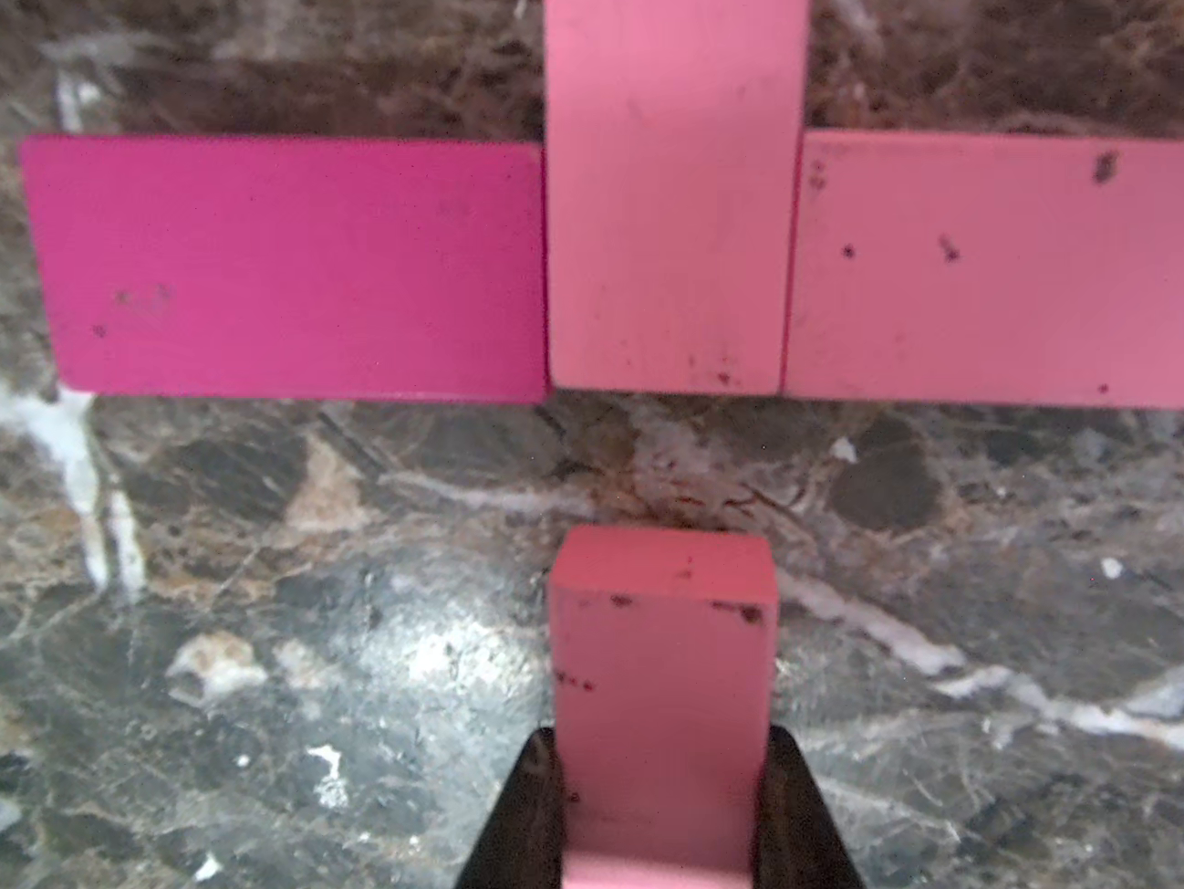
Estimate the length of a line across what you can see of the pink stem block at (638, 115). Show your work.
True span: about 2.9 cm
Edges: (545, 113), (803, 119)
Apparent span = sqrt((803 - 545)^2 + (119 - 113)^2) = 258 px
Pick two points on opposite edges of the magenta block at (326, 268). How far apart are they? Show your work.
True span: about 6.0 cm
Edges: (38, 262), (545, 274)
Apparent span = sqrt((545 - 38)^2 + (274 - 262)^2) = 507 px
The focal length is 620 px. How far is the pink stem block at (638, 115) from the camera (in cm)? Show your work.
Depth = focal length * true span / apparent span = 620 * 2.9 / 258 = 7.0 cm
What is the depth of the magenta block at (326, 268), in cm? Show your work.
Depth = focal length * true span / apparent span = 620 * 6.0 / 507 = 7.3 cm
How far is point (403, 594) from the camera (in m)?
0.099
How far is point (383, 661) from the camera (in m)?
0.101
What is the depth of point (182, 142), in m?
0.070
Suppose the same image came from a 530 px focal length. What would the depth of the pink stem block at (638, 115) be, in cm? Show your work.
Depth = focal length * true span / apparent span = 530 * 2.9 / 258 = 6.0 cm
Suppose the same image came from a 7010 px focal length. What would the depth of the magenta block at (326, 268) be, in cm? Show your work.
Depth = focal length * true span / apparent span = 7010 * 6.0 / 507 = 83.0 cm
